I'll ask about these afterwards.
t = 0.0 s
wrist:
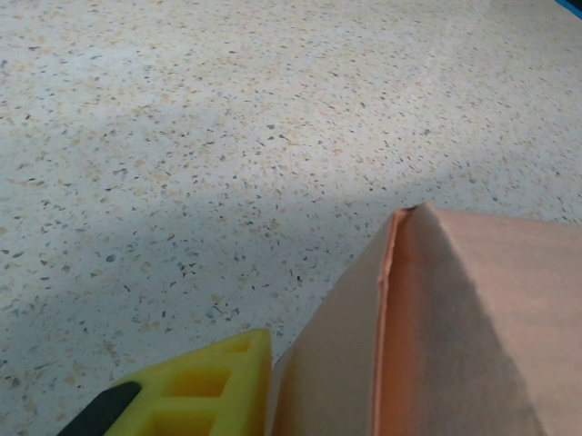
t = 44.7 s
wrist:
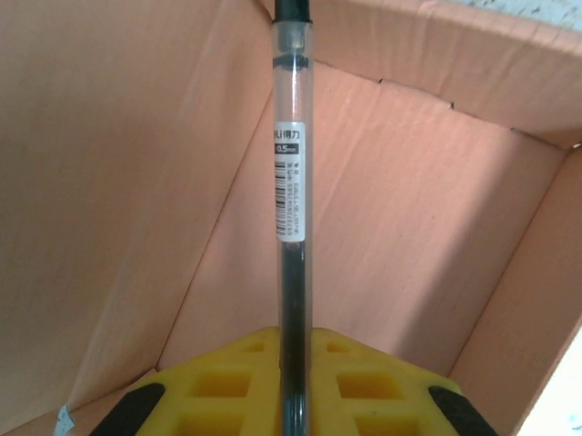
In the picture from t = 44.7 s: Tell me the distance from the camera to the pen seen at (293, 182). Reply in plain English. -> The pen seen at (293, 182) sits 2.9 inches from the camera.
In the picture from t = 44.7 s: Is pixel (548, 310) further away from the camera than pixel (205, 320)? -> No.
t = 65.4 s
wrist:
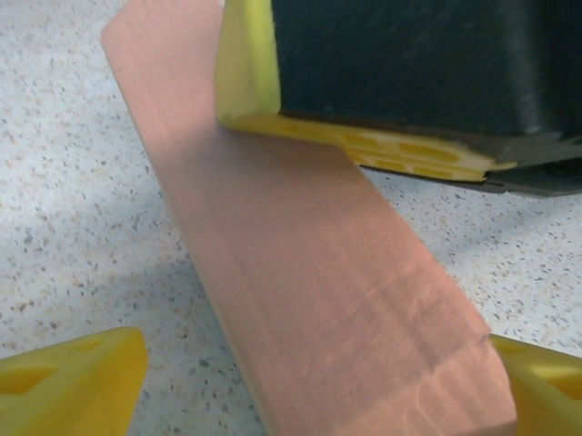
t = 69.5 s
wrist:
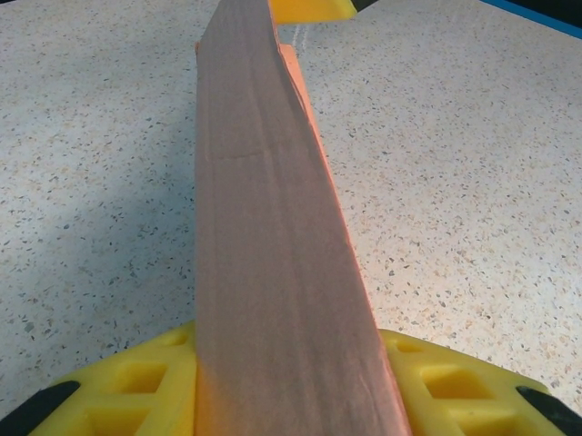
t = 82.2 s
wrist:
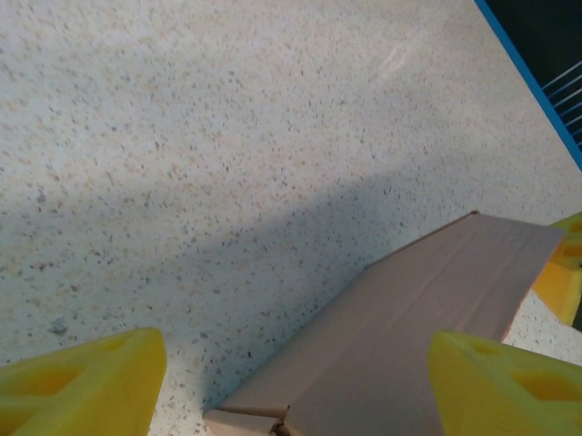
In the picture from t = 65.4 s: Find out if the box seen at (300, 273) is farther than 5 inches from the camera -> No.
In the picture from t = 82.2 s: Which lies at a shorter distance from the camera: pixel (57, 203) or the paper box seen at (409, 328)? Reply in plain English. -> Comparing pixel (57, 203) and the paper box seen at (409, 328), the smaller distance from the camera belongs to the paper box seen at (409, 328).
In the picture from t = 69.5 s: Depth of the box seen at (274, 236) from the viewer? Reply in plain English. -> The box seen at (274, 236) has a depth from the camera of 3.1 inches.
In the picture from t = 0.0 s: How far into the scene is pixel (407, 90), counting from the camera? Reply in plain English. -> The depth of pixel (407, 90) is 10.2 inches.
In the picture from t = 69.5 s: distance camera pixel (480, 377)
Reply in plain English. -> Pixel (480, 377) has a depth from the camera of 2.6 inches.
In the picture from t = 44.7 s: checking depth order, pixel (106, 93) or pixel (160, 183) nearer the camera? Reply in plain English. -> Looking at pixel (106, 93) and pixel (160, 183), the camera sits closer to pixel (106, 93).
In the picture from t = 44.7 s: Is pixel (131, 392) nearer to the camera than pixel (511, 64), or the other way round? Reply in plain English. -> The nearer to the camera, of pixel (511, 64) and pixel (131, 392), is pixel (131, 392).
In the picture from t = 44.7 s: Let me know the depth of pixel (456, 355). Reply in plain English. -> From where the picture was taken, pixel (456, 355) is about 4.6 inches away.
